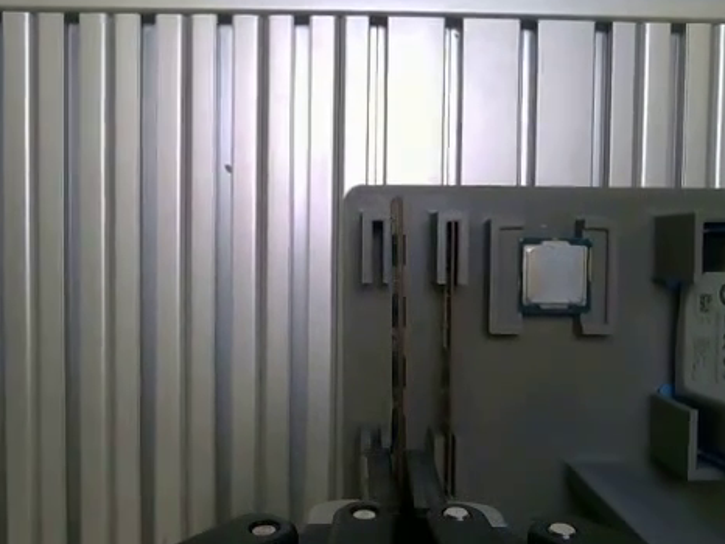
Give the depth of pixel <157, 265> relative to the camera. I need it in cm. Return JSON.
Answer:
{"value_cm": 31.6}
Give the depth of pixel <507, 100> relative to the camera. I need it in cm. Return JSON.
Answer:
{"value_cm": 31.9}
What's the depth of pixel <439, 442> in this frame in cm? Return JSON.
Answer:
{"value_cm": 31.3}
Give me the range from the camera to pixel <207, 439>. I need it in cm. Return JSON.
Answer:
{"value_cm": 31.9}
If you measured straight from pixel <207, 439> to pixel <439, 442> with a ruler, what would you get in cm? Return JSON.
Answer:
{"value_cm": 12.0}
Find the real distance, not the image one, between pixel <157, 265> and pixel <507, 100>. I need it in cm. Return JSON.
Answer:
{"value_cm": 20.0}
